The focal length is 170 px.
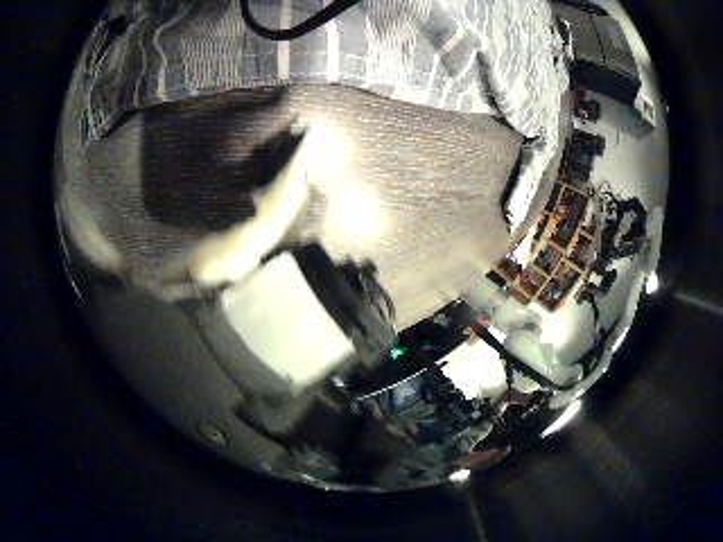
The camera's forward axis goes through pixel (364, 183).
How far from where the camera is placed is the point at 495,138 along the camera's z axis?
0.123 meters

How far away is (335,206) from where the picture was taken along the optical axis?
8.1cm

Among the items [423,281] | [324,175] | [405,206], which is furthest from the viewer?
[423,281]

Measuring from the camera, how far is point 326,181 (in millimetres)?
75

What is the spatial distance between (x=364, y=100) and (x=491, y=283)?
1.772 ft

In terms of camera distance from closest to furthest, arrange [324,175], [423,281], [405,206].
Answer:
[324,175] < [405,206] < [423,281]

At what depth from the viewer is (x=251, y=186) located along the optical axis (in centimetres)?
6.1

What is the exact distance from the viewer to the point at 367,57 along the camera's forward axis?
0.044 meters

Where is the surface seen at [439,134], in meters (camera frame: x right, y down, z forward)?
(0.044, -0.028, 0.093)

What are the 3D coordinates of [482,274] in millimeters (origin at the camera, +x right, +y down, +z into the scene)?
(239, 186, 274)

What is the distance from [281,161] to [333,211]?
0.111ft

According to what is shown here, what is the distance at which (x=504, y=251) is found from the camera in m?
0.310

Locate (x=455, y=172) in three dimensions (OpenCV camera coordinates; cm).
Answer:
(6.4, -0.7, 11.1)

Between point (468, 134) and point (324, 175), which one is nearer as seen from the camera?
point (324, 175)

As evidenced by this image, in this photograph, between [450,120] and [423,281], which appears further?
[423,281]

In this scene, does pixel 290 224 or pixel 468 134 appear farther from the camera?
pixel 468 134

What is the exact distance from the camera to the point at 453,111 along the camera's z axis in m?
0.092

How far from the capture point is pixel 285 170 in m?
0.065

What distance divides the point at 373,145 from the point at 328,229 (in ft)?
0.154

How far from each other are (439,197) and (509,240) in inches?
13.21

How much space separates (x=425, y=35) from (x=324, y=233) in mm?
95

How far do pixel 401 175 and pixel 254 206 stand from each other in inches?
2.88

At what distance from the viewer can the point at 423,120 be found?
0.085m
